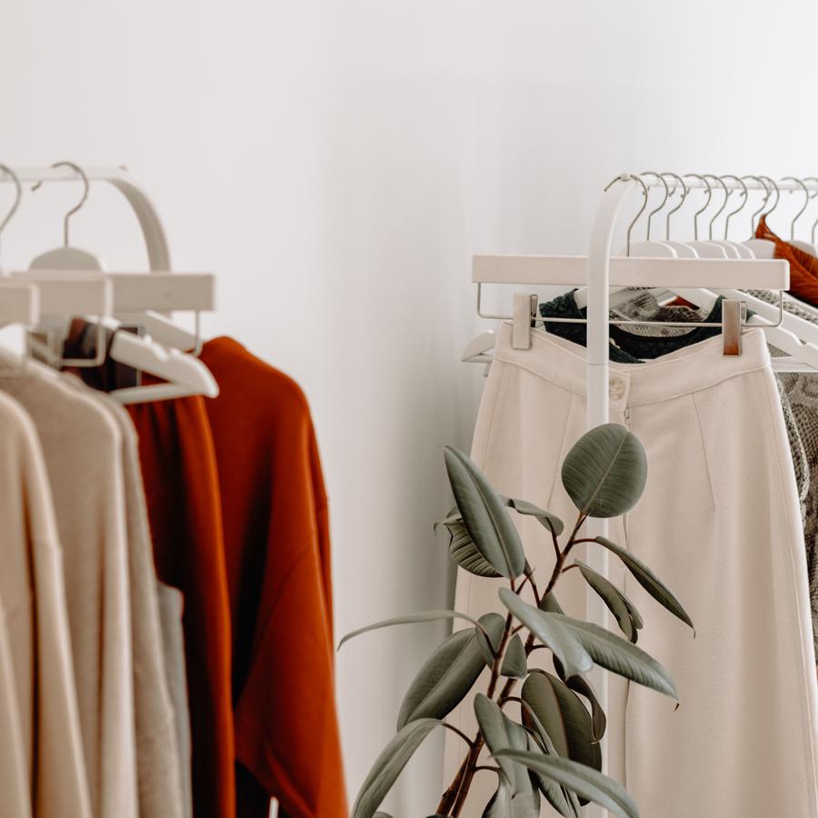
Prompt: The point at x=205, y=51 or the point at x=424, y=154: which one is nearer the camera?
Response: The point at x=205, y=51

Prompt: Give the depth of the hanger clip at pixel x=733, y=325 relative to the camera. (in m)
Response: Around 1.91m

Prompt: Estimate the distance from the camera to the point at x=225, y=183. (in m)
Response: Around 1.93m

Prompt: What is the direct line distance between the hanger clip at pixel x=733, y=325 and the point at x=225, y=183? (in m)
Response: Around 0.56m

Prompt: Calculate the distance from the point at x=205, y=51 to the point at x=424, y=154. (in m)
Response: Around 0.40m

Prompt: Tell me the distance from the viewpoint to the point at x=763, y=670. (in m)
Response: Around 1.93m

